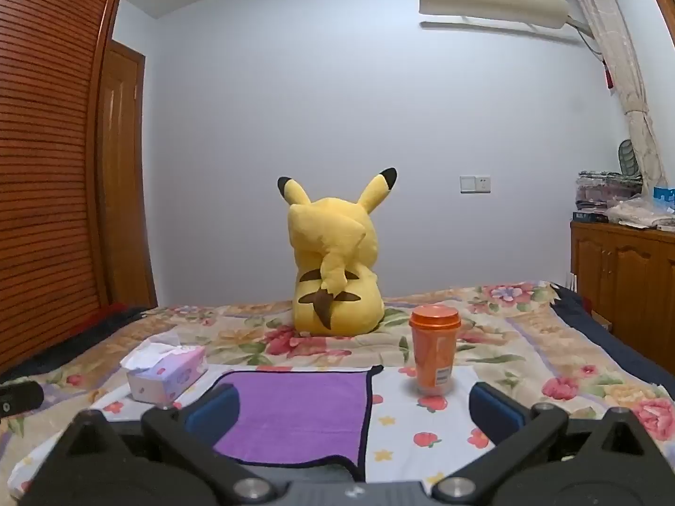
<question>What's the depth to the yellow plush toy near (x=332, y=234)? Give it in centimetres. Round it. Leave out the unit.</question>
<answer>81</answer>
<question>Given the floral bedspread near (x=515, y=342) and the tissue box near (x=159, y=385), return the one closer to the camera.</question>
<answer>tissue box</answer>
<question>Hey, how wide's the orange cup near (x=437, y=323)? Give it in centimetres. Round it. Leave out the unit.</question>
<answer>6</answer>
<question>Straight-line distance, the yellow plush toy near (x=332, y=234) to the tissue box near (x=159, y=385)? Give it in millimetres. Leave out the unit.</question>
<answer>503</answer>
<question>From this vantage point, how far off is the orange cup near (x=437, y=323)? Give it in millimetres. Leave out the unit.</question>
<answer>503</answer>
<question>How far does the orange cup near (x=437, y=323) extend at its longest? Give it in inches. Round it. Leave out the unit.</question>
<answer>6</answer>
